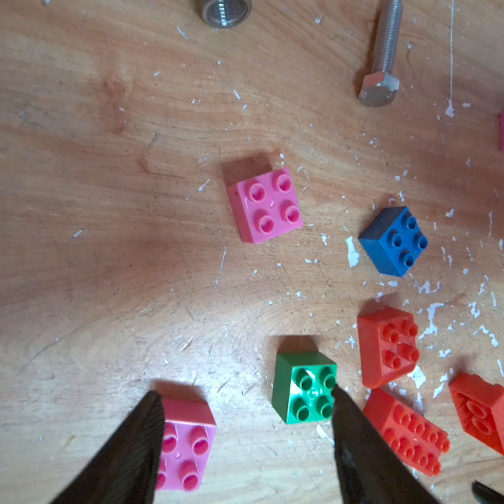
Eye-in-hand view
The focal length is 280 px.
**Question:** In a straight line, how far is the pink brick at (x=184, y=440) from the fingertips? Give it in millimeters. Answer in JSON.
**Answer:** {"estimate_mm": 65}

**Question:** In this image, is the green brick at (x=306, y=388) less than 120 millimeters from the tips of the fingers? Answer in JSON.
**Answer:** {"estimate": true}

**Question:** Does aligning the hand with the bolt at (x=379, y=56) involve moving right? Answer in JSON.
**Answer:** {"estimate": true}

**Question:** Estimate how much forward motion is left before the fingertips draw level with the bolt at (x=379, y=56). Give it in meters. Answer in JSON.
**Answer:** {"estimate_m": 0.151}

